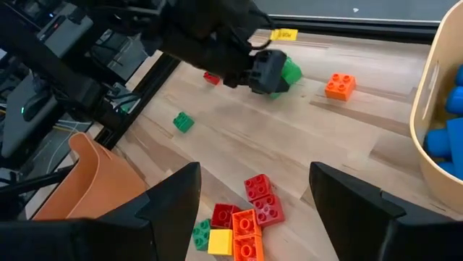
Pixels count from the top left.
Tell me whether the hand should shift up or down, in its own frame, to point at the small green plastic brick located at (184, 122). Down
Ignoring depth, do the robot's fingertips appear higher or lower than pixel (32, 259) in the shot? Higher
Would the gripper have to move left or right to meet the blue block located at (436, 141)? Right
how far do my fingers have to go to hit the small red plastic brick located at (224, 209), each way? Left 2.7 cm, down 16.5 cm, forward 17.4 cm
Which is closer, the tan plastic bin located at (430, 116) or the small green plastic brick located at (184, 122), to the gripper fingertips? The tan plastic bin
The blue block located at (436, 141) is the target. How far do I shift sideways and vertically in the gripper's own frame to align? Right 17.7 cm, down 3.0 cm
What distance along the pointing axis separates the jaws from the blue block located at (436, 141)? 10.5 cm
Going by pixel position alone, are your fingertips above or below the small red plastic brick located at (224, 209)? Above
